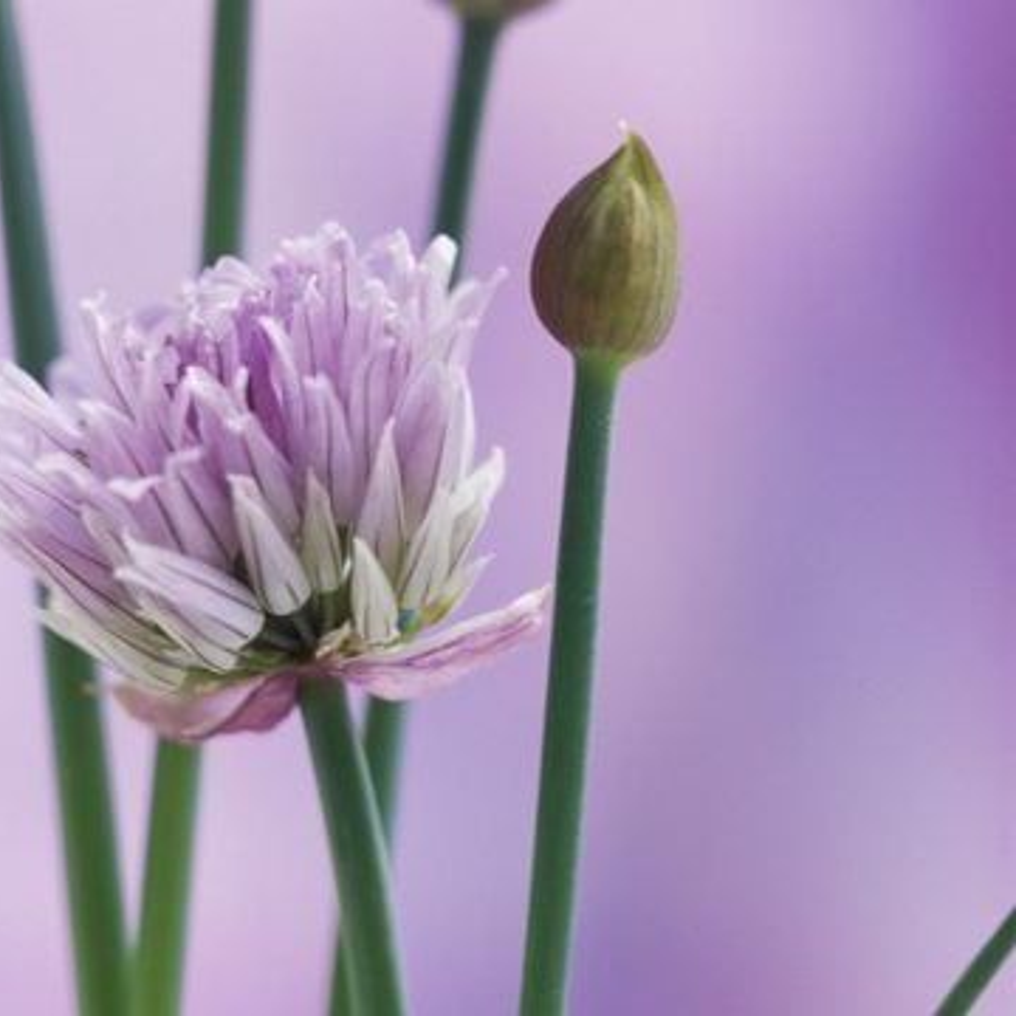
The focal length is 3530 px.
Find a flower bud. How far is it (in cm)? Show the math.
Location: (611, 258)
Endpoints: (596, 351), (633, 134)
Size in pixels = √((633 − 596)² + (351 − 134)²) = 220 px
Actual size ≈ 1.2 cm
Distance from the camera = focal length × actual size ÷ size in pixels = 3530 × 1.2 ÷ 220 = 19.3 cm
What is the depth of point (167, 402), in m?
0.194
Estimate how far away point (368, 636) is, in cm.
19.2
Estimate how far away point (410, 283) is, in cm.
19.9
